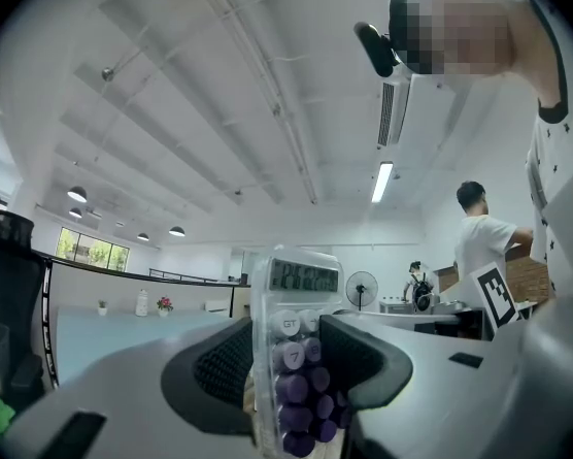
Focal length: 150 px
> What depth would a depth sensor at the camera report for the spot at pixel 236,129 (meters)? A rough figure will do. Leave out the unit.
2.6
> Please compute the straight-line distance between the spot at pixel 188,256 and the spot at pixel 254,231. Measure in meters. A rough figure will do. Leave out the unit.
3.0
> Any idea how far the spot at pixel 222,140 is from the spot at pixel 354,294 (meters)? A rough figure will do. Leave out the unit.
4.2
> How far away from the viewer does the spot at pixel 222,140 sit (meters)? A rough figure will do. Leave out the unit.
2.6
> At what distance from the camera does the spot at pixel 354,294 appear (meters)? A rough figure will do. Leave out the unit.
3.2
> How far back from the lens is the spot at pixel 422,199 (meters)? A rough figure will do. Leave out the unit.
3.3
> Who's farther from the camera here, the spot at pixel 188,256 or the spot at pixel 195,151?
spot at pixel 188,256
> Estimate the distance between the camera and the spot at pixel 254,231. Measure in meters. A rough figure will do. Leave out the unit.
5.0
